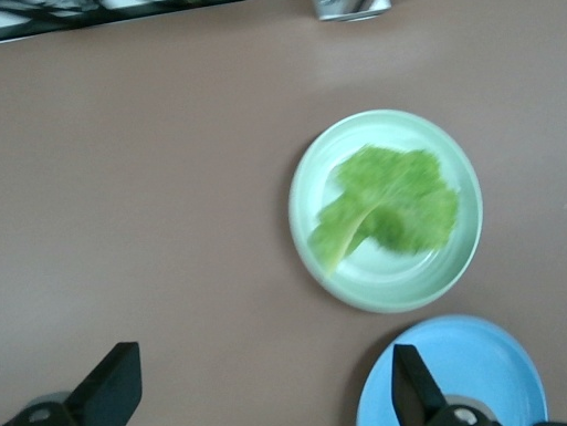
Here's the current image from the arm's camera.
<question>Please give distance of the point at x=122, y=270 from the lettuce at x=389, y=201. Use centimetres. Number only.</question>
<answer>26.5</answer>
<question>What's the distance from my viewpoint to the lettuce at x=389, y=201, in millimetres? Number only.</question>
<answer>426</answer>
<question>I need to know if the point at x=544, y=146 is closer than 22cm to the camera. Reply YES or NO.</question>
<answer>NO</answer>
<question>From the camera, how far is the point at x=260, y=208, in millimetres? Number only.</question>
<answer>429</answer>
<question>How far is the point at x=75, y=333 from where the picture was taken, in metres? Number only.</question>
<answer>0.390</answer>
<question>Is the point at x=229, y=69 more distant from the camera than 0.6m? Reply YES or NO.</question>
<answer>NO</answer>
